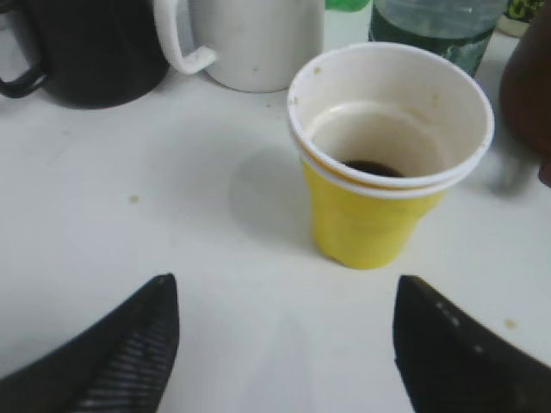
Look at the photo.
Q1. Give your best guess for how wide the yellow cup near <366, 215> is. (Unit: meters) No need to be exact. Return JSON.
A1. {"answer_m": 0.07}

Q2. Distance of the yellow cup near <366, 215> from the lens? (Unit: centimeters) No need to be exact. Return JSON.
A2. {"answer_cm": 16}

